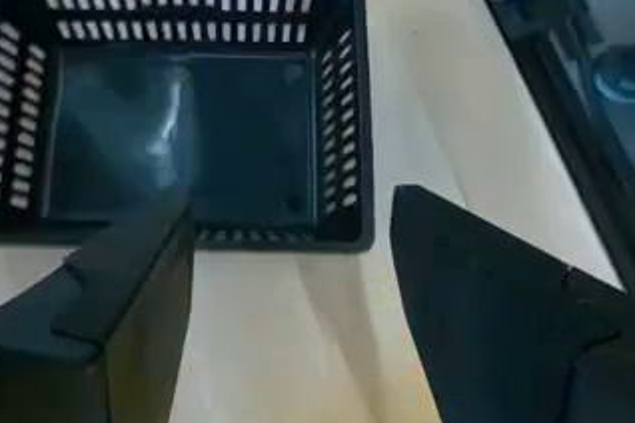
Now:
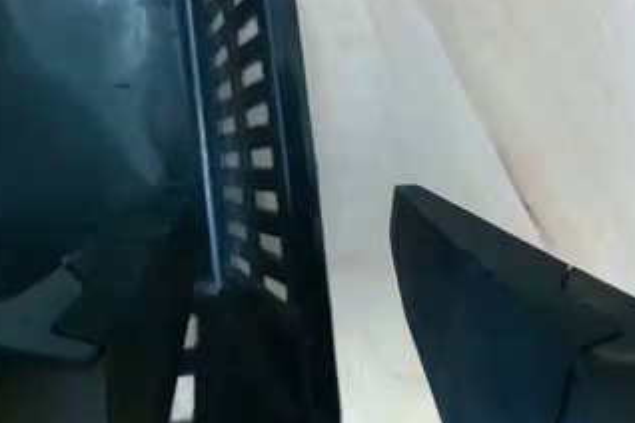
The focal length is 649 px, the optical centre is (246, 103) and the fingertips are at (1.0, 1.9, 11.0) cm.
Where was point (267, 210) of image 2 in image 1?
[348, 169]
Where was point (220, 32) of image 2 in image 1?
[332, 100]
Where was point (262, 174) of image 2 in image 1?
[347, 155]
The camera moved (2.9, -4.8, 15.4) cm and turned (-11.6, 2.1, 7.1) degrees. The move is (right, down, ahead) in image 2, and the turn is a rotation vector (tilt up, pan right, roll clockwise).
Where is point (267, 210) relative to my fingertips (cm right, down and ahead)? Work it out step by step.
Match in image 1: (348, 169)
Lens distortion: small
Without the rotation = (348, 169) rotated by (11.6, -2.1, -7.1) degrees = (323, 26)
Disparity in y = 26 − 210 = -184 px
Pixels from centre = 26 − 103 = -77 px
Depth = (focal length × move down − pixels from centre × move ahead) / disparity = (649 × (-4.8) − (-77) × 15.4) / (-184) = (-3115.2 − (-1185.8)) / (-184) = -1929.4 / (-184) = 10.5 cm
Right of the camera = (x − centre x) × depth / focal length = (267 − 246) × 10.5 / 649 = 0.3 cm
Down from the camera = (y − centre y) × depth / focal length = (210 − 103) × 10.5 / 649 = 1.7 cm
From the fingertips = (right, down, depth) − fingertips = (0.3, 1.7, 10.5) − (1.0, 1.9, 11.0) = (-0.7, -0.2, -0.5) cm
Is that point where the fingertips would close? yes
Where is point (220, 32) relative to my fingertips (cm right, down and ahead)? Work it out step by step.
Match in image 1: (332, 100)
Lens distortion: small
Without the rotation = (332, 100) rotated by (11.6, -2.1, -7.1) degrees = (300, -42)
Disparity in x = 300 − 220 = 80 px
Pixels from centre = 300 − 246 = 54 px
Depth = (focal length × move right − pixels from centre × move ahead) / disparity = (649 × 2.9 − 54 × 15.4) / 80 = (1882.1 − 831.6) / 80 = 1050.5 / 80 = 13.1 cm
Right of the camera = (x − centre x) × depth / focal length = (220 − 246) × 13.1 / 649 = -0.5 cm
Down from the camera = (y − centre y) × depth / focal length = (32 − 103) × 13.1 / 649 = -1.4 cm
From the fingertips = (right, down, depth) − fingertips = (-0.5, -1.4, 13.1) − (1.0, 1.9, 11.0) = (-1.5, -3.3, 2.1) cm
Is that point where the fingertips would close? no
